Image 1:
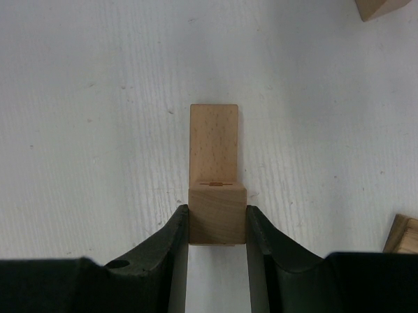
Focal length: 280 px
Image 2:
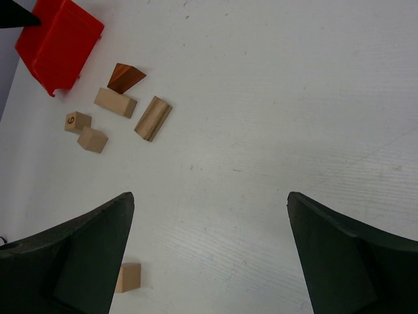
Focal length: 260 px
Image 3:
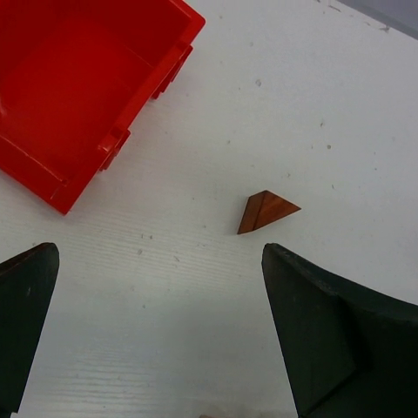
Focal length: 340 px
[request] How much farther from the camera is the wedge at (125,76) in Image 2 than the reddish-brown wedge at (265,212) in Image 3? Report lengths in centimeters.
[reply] 8.9 cm
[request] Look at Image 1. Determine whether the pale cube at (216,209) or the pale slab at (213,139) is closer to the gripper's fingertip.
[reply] The pale cube
